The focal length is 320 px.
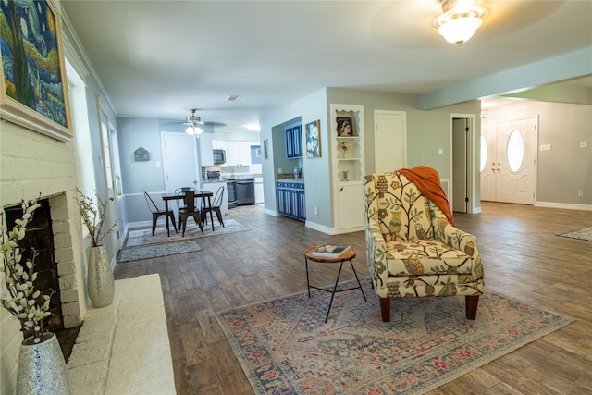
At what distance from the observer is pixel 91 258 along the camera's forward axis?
208cm

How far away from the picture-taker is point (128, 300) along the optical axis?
223 cm

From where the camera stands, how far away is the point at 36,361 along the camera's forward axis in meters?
1.05

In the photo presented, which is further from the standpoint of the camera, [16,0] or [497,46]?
[497,46]

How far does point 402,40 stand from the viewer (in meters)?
3.13

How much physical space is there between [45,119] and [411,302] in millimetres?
2668

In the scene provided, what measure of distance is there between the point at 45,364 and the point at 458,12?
3.08 m

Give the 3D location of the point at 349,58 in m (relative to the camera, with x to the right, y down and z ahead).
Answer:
(0.61, -1.59, 3.63)

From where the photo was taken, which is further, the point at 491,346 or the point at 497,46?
the point at 497,46

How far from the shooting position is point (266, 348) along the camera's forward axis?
2.02 metres

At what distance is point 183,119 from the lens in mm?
7195

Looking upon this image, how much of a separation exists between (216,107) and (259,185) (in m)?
4.30

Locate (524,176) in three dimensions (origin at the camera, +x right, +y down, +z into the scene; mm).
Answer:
(5365, -499, 7406)

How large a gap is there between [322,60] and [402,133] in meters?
2.75

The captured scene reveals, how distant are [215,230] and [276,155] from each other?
231cm

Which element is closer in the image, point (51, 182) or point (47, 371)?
point (47, 371)

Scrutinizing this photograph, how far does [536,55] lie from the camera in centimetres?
388

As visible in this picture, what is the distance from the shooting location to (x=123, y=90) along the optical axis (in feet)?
14.9

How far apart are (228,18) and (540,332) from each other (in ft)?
10.4

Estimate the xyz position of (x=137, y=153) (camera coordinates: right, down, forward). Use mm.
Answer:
(-3368, -943, 6711)

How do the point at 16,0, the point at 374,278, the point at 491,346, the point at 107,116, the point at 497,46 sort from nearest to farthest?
1. the point at 16,0
2. the point at 491,346
3. the point at 374,278
4. the point at 497,46
5. the point at 107,116

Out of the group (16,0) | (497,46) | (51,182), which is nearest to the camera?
(16,0)

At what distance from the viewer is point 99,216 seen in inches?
132
